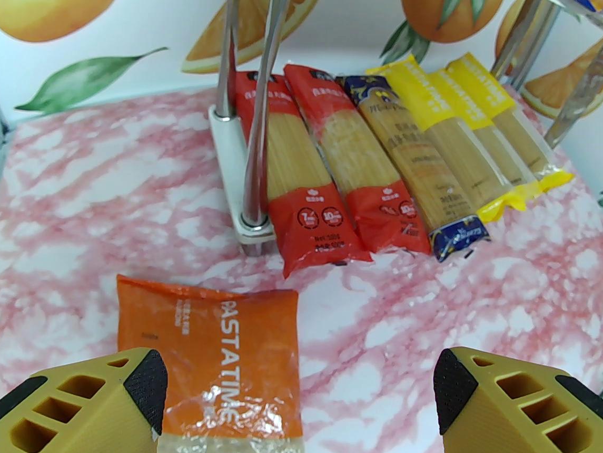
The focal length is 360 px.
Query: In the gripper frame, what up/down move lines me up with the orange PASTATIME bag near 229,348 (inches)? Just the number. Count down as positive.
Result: 6.6
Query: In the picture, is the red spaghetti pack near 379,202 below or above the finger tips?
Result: above
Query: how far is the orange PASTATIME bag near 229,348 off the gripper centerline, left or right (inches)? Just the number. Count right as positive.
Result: -1.9
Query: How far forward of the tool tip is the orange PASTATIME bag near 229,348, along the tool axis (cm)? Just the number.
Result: 13.7
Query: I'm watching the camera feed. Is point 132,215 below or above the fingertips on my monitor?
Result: above
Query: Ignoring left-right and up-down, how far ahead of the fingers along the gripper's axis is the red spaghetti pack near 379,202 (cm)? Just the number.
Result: 23.7
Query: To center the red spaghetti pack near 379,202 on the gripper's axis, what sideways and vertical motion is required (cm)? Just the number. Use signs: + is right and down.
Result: (9.5, 7.9)
